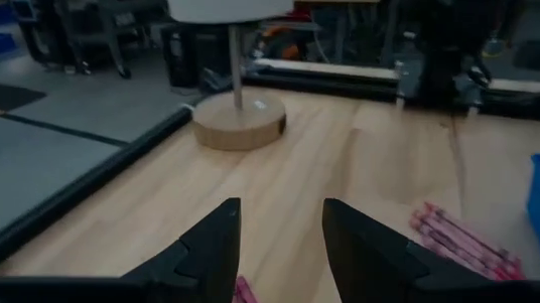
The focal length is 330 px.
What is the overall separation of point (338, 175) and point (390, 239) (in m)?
0.32

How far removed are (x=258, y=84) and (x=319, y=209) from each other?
14.92 inches

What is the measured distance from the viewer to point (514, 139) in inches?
18.05

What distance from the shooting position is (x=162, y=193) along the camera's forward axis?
0.37 metres

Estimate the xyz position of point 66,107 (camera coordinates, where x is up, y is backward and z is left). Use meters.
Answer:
(0.385, -2.740, 1.759)

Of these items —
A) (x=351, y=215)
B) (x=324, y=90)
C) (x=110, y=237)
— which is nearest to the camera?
(x=351, y=215)

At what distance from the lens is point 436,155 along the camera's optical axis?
0.43 metres

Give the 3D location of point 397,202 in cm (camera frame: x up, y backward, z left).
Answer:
(-5.5, -35.2, -13.5)

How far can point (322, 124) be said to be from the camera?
0.51m

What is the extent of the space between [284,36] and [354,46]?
35.27 inches

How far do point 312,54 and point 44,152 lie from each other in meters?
2.28

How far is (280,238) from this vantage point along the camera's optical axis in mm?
311

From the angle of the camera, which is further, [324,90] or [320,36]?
[320,36]

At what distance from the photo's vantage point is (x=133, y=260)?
0.29 metres

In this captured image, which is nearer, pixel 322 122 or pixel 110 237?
pixel 110 237

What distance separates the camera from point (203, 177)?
398mm

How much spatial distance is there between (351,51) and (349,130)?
263.2cm

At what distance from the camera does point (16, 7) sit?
3247mm

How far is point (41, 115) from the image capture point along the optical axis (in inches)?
102.74

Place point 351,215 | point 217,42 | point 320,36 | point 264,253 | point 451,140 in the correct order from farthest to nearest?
1. point 320,36
2. point 217,42
3. point 451,140
4. point 264,253
5. point 351,215

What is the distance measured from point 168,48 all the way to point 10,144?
1.41 metres

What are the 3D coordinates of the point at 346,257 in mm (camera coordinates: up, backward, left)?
(-28, -87, -20)

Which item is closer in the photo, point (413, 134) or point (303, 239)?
point (303, 239)
